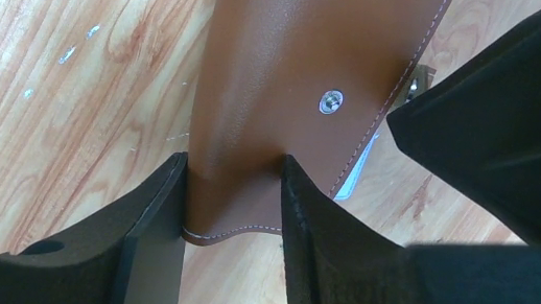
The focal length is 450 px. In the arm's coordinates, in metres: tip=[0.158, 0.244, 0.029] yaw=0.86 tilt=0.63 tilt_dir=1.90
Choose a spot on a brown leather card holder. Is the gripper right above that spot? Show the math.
Brown leather card holder: pixel (333, 2)
Spot straight below the gripper: (233, 164)
Offset right in the picture ≈ 0.028 m
Offset up in the picture ≈ 0.053 m
Picture right, in the arm's axes = (cos(yaw), sin(yaw)) = (cos(0.86), sin(0.86)) = (0.652, 0.758)
Picture up, in the arm's axes = (-sin(yaw), cos(yaw)) = (-0.758, 0.652)
Move = offset right × picture right + offset up × picture up = 0.028 × (0.652, 0.758) + 0.053 × (-0.758, 0.652) = (-0.022, 0.056) m
Target = tip + move = (0.158, 0.244) + (-0.022, 0.056) = (0.136, 0.300) m
Distance to move = √((-0.022)² + 0.056²) = 0.060 m
Lined up (within 0.02 m)? 0.060 ≥ 0.02, so no
